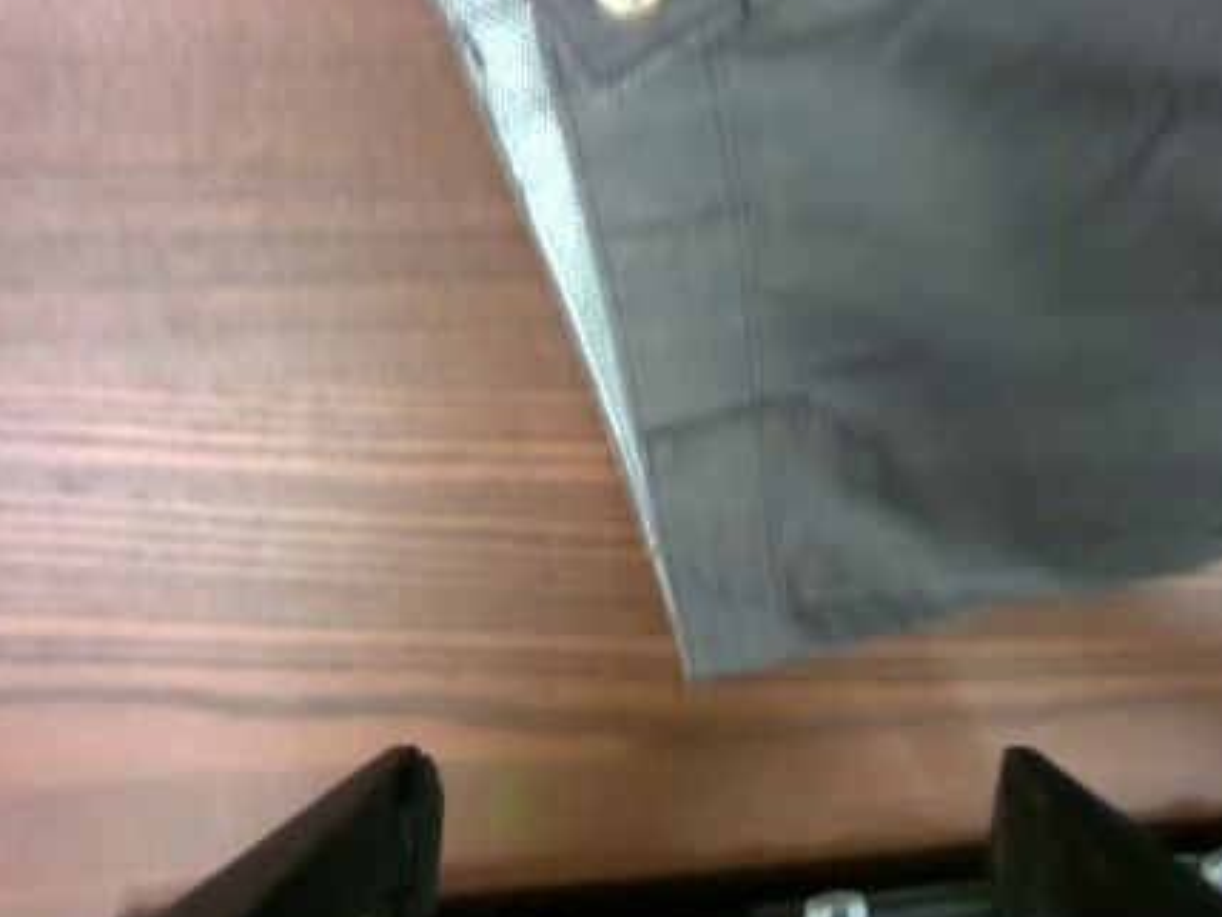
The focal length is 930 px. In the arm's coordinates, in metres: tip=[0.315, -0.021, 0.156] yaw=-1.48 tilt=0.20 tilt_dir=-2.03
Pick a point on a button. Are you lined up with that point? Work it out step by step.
Button: at (633, 4)
Spot straight below the gripper: (604, 249)
Gap right in the picture ≈ 0.010 m
Gap up in the picture ≈ 0.056 m
Picture right, in the arm's axes = (cos(yaw), sin(yaw)) = (cos(-1.48), sin(-1.48)) = (0.091, -0.996)
Picture up, in the arm's axes = (-sin(yaw), cos(yaw)) = (0.996, 0.091)
Move = gap right * picture right + gap up * picture up = 0.010 * (0.091, -0.996) + 0.056 * (0.996, 0.091) = (0.057, -0.005) m
Target = tip + move = (0.315, -0.021) + (0.057, -0.005) = (0.372, -0.026) m
Distance to move = sqrt(0.057^2 + (-0.005)^2) = 0.057 m
Lined up (within 0.02 m)? 0.057 >= 0.02, so no
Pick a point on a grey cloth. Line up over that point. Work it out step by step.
Grey cloth: at (1089, 254)
Spot straight below the gripper: (604, 249)
Gap right in the picture ≈ 0.138 m
Gap up in the picture ≈ -0.009 m
Picture right, in the arm's axes = (cos(yaw), sin(yaw)) = (cos(-1.48), sin(-1.48)) = (0.091, -0.996)
Picture up, in the arm's axes = (-sin(yaw), cos(yaw)) = (0.996, 0.091)
Move = gap right * picture right + gap up * picture up = 0.138 * (0.091, -0.996) + (-0.009) * (0.996, 0.091) = (0.004, -0.138) m
Target = tip + move = (0.315, -0.021) + (0.004, -0.138) = (0.319, -0.159) m
Distance to move = sqrt(0.004^2 + (-0.138)^2) = 0.138 m
Lined up before moving (within 0.02 m)? 0.138 >= 0.02, so no
